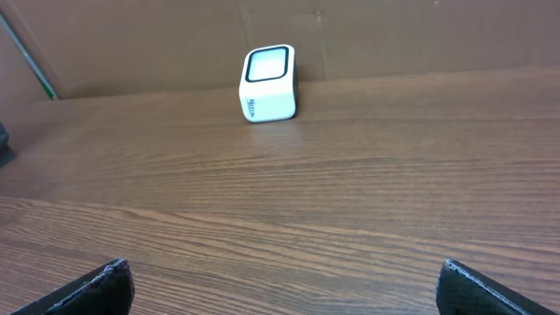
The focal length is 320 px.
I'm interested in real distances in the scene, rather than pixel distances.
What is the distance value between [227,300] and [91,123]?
608 millimetres

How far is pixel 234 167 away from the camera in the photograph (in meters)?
0.45

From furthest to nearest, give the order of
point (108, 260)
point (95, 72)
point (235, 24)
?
point (95, 72) > point (235, 24) > point (108, 260)

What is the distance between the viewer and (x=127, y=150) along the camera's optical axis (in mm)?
560

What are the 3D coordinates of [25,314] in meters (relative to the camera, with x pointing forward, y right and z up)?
(0.062, -0.050, -0.031)

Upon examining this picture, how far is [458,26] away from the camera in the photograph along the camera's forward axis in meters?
0.51

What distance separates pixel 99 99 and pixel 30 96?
0.30m

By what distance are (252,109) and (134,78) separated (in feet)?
1.46

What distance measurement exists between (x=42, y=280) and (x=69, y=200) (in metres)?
0.15

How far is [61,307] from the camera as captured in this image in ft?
0.22

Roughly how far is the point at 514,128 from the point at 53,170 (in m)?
0.71

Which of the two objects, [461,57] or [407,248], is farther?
[461,57]

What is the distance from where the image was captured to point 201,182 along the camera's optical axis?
433 millimetres

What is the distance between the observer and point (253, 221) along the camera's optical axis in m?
0.35

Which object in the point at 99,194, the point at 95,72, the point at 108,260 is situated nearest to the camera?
the point at 108,260

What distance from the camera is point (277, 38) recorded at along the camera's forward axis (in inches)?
24.44

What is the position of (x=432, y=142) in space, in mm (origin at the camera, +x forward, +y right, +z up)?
(400, 195, 19)

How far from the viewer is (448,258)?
0.872 feet

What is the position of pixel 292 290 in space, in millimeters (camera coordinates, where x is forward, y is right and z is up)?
(272, 11, -115)

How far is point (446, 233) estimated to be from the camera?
28.6 centimetres

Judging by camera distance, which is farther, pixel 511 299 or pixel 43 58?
pixel 43 58

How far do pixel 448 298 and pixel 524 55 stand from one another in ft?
1.91

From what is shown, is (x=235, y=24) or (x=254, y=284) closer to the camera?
(x=254, y=284)
